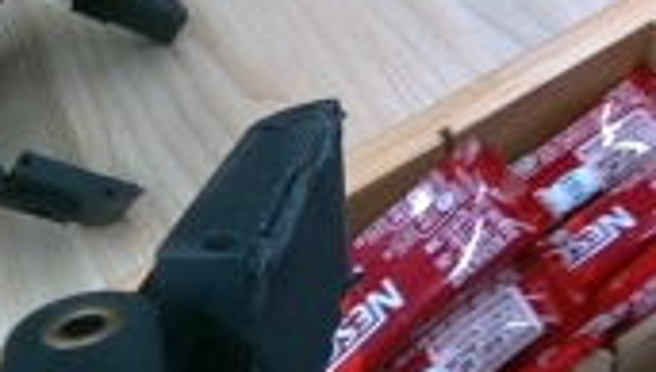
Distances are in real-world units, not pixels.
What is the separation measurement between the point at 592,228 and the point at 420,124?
0.170 ft

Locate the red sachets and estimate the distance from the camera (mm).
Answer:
[485,312], 185 mm

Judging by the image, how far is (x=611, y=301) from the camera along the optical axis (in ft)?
0.653

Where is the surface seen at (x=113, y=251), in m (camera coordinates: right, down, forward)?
(-0.071, 0.021, 0.309)

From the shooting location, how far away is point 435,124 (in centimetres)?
21.3

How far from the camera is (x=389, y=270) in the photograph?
0.633 feet

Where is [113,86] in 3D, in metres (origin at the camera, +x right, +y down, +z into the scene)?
(-0.083, -0.040, 0.349)

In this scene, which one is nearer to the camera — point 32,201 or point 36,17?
point 32,201

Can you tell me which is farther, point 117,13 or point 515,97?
point 117,13

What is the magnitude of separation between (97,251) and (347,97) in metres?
0.101

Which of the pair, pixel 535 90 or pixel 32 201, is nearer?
pixel 535 90

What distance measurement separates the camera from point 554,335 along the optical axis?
181 millimetres

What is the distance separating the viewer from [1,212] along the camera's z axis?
328 millimetres

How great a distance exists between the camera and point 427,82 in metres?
0.313

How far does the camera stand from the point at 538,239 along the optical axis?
188 mm

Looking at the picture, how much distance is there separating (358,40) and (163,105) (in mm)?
79

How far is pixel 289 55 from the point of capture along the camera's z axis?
1.105 feet

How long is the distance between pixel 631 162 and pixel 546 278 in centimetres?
5.1
